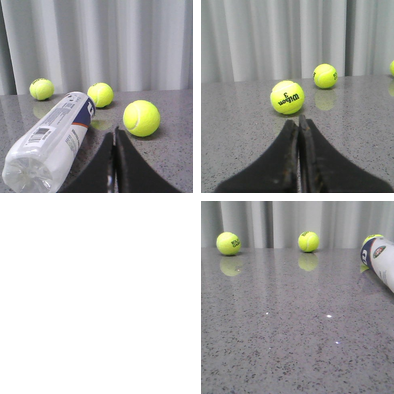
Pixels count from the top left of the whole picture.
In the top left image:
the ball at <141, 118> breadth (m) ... 0.07
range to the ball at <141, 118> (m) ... 0.33
